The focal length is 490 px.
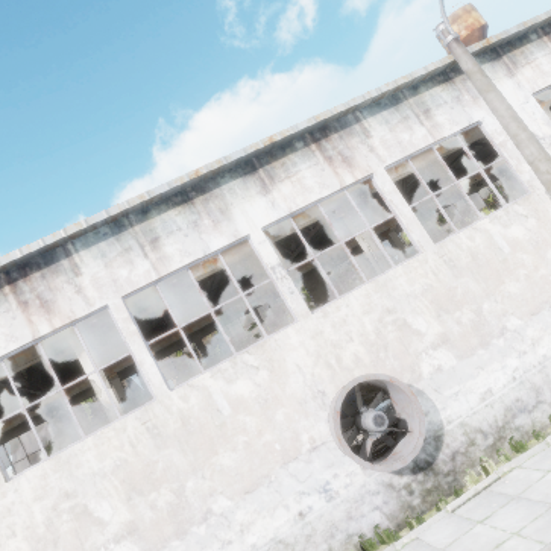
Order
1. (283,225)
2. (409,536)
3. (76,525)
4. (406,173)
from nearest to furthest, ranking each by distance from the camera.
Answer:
(76,525), (409,536), (283,225), (406,173)

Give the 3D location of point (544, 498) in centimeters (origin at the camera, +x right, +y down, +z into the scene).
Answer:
(517, 440, 1021)

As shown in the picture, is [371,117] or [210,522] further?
[371,117]

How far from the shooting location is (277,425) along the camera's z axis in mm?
11641

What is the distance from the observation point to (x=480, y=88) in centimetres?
1012

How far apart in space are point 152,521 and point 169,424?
83.5 inches

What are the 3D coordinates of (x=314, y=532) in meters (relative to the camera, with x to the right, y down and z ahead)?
(0.85, 5.89, 11.17)

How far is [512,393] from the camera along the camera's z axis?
43.8 feet

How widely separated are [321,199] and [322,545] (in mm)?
8702

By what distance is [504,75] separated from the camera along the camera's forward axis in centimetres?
1641

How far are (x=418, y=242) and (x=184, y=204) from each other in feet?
21.3

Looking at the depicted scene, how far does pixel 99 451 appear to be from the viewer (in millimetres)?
10485

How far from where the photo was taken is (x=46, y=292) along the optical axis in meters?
11.2

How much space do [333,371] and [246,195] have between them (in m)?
5.13

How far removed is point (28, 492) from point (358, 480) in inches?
299

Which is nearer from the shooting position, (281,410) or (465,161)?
(281,410)

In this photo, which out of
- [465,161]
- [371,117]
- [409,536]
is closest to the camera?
[409,536]

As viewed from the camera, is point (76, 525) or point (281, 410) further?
point (281, 410)

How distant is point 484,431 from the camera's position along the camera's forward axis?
12.9 meters

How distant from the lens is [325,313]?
12.8m

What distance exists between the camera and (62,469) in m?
10.2

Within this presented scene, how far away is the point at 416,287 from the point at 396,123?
495cm

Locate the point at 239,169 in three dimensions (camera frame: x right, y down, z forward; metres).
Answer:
(-1.07, -2.89, 13.36)
